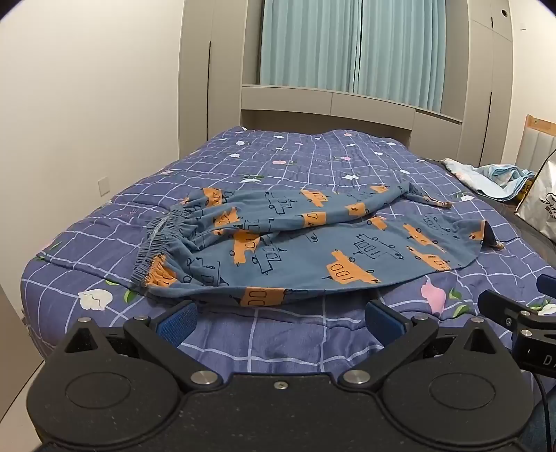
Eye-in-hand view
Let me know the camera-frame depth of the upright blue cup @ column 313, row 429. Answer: I can't tell, because I don't see any upright blue cup.
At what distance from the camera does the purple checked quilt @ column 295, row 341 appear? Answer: Roughly 22.2 centimetres.
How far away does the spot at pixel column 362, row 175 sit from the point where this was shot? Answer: Roughly 70.7 centimetres.
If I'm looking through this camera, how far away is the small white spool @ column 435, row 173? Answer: I can't spot any small white spool.
